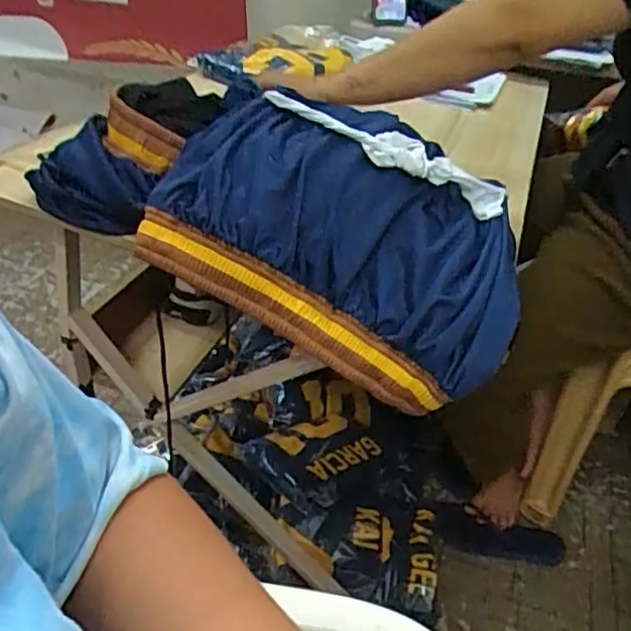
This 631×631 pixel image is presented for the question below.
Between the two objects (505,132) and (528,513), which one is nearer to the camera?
(505,132)

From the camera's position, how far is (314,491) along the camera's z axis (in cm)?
110.5

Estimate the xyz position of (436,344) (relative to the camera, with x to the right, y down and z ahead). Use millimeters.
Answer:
(110, 26, 590)

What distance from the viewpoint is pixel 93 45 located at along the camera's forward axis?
1989 mm

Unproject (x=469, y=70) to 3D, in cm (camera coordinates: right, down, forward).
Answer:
(19.3, -30.9, 81.8)

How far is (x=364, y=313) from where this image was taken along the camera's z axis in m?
0.605

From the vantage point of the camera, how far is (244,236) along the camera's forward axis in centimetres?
59.9

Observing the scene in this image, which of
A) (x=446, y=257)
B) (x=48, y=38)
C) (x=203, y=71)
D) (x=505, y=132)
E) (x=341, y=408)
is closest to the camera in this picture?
(x=446, y=257)

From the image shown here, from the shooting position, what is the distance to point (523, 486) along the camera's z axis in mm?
1184

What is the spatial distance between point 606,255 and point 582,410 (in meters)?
0.291

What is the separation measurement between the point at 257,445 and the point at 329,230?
639mm

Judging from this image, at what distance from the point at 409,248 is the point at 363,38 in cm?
89.8

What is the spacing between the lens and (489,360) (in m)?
0.604

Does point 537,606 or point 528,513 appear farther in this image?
point 528,513

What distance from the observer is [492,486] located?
1215 millimetres

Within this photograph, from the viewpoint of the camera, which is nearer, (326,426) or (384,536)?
(384,536)

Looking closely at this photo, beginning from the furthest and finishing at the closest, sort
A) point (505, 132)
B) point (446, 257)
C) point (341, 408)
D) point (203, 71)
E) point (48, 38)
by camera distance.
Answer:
point (48, 38)
point (341, 408)
point (203, 71)
point (505, 132)
point (446, 257)

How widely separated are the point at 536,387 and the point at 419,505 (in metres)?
0.315

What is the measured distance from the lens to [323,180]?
2.084 feet

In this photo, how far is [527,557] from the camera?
116.6 centimetres

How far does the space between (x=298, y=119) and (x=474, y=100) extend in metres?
0.622

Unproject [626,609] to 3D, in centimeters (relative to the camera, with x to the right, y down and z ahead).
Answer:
(51.7, 48.8, 108.1)

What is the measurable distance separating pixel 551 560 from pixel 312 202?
87.2 cm
